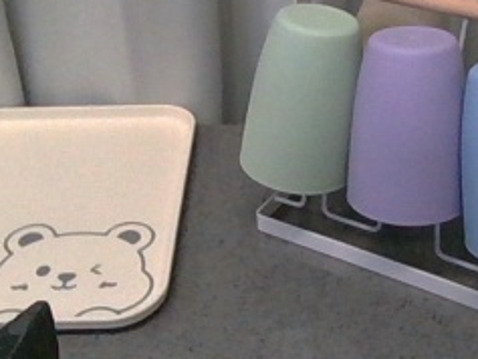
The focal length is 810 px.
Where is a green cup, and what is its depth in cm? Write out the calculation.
Position in the image: (307, 73)
Edge pixels: (289, 191), (312, 5)
Apparent span = √((312 − 289)² + (191 − 5)²) = 187 px
Actual span ≈ 11.9 cm
Depth = focal length × actual span / apparent span = 810 × 11.9 / 187 = 51.5 cm
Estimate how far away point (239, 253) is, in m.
0.56
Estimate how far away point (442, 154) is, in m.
0.46
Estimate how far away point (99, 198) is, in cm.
61.7
